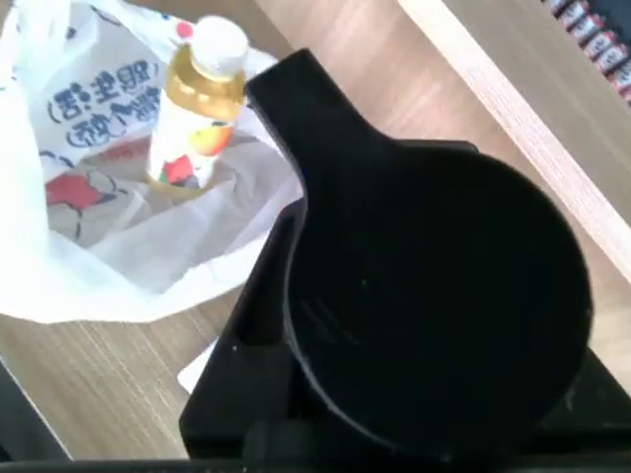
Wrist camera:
From the look of it, pixel (204, 95) is 0.329 m from the camera.
In the real scene, pixel (16, 426) and pixel (86, 216) are separated by 0.739 m, point to point.
The z-distance from the camera to pixel (86, 216) is 0.395 m.
The 3D distance between pixel (224, 53) and pixel (204, 95) comes to 0.036 m.
The actual distance between pixel (129, 427) and pixel (609, 281) is close to 0.447 m.
Pixel (224, 53) appears at a camera distance of 0.311 m.
Looking through the camera, pixel (129, 427) is about 0.333 m away.
